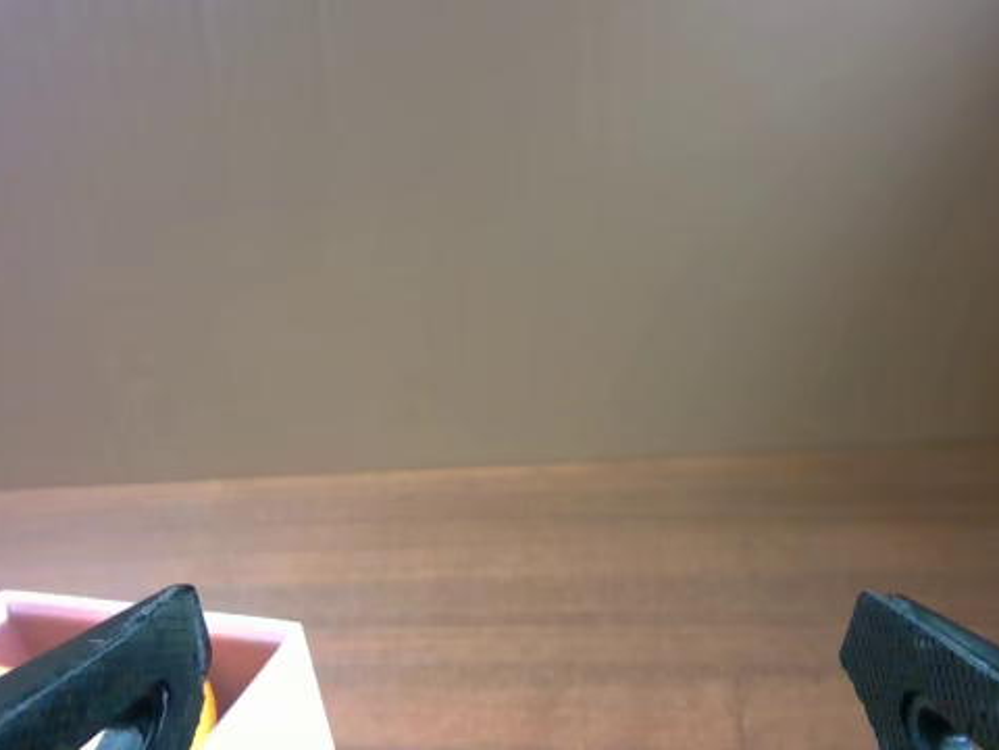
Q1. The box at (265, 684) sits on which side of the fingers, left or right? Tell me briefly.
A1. Hmm, left.

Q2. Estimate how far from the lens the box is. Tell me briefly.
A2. That's 29.1 centimetres.

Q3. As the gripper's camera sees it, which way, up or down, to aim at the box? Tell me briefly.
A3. The gripper should go down.

